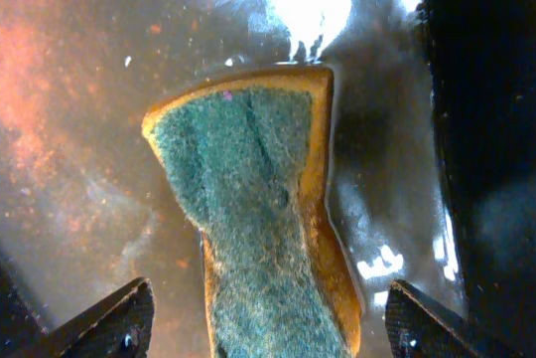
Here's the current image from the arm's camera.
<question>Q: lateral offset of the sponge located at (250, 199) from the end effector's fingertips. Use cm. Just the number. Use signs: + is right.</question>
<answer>-0.5</answer>
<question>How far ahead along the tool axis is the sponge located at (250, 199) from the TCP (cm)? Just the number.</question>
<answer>1.0</answer>
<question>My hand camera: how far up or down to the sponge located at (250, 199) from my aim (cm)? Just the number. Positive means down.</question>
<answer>-2.7</answer>
